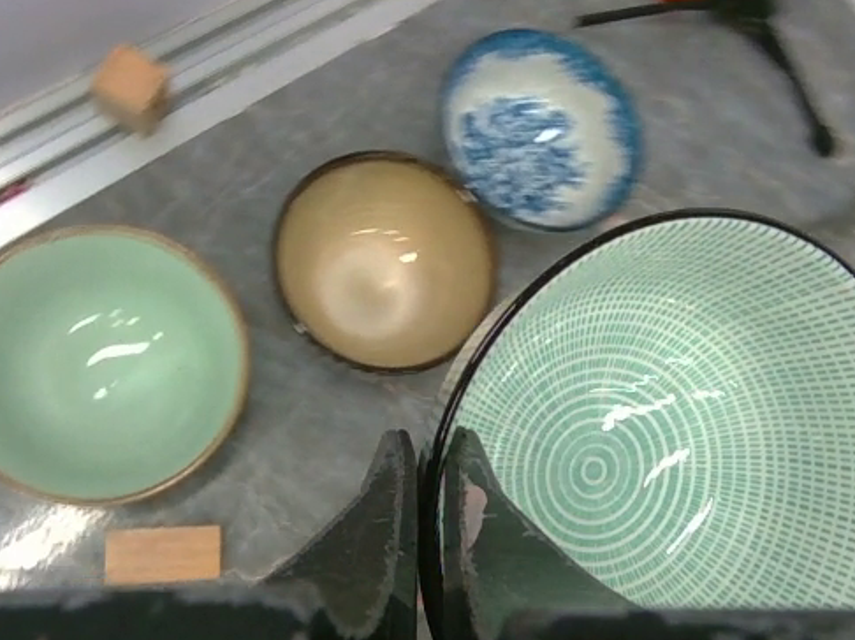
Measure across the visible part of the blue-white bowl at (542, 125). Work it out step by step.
True size: about 12.2 cm
Edge pixels: (468, 48), (611, 213)
Apparent size = sqrt((611 - 468)^2 + (213 - 48)^2) = 218 px
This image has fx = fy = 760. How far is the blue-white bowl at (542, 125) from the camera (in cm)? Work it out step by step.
Depth = focal length * true size / apparent size = 760 * 12.2 / 218 = 42.5 cm
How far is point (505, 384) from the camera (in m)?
0.154
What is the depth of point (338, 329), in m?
0.399
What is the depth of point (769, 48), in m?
0.529
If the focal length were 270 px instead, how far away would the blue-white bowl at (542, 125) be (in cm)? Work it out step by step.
Depth = focal length * true size / apparent size = 270 * 12.2 / 218 = 15.1 cm
